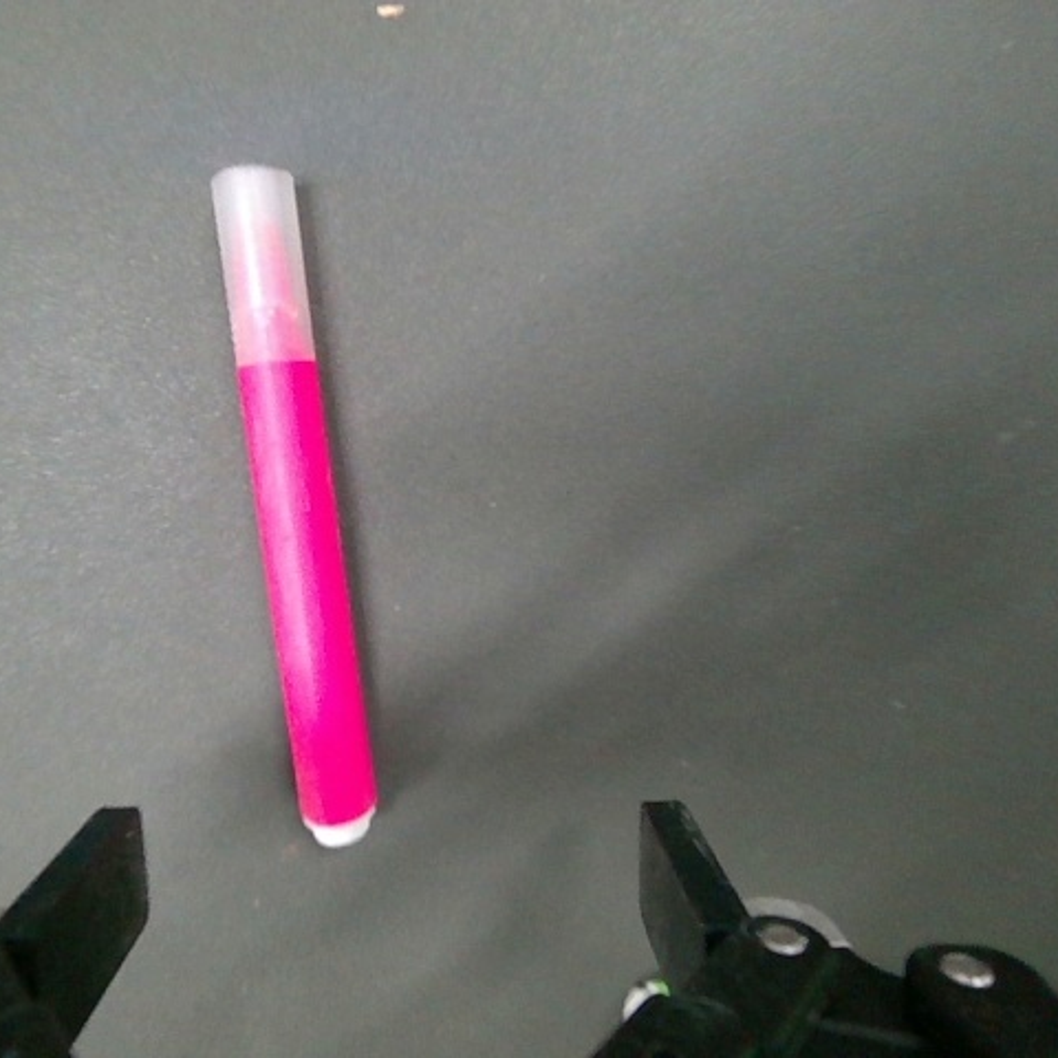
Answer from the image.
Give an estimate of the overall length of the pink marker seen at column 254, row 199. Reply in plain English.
About 14 centimetres.
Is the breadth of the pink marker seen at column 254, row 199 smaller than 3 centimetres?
Yes
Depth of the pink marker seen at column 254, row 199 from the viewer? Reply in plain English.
Close to 16 centimetres.
